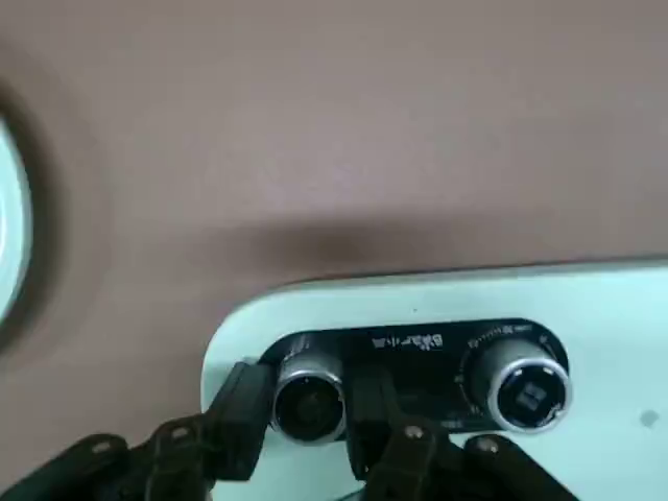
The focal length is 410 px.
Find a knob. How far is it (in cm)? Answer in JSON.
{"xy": [523, 388], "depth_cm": 15.2}
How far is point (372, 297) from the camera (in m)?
0.169
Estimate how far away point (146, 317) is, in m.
0.226
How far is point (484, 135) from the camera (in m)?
0.215
